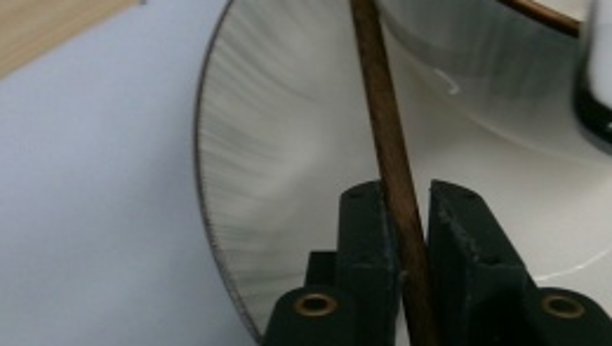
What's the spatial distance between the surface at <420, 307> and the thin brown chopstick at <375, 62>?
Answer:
0.051 meters
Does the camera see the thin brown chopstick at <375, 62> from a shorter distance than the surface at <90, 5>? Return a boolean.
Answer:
true
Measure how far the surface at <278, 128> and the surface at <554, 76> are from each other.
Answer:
0.071 meters
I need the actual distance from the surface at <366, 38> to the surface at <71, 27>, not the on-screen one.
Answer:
0.132 meters
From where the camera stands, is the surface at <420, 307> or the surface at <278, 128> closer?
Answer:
the surface at <420, 307>
